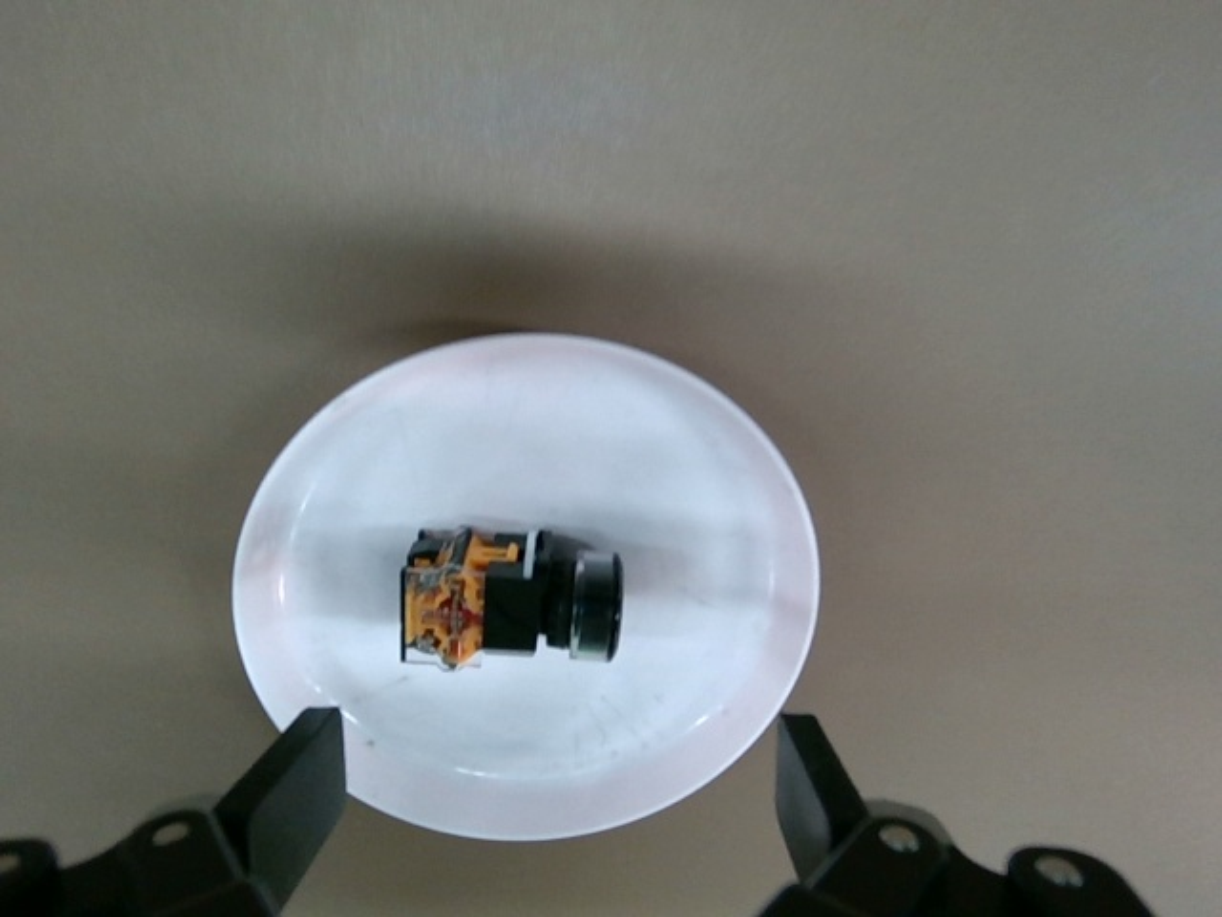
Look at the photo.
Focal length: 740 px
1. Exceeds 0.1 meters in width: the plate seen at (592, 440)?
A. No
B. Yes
B
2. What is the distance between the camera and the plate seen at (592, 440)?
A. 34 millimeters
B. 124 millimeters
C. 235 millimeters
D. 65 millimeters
C
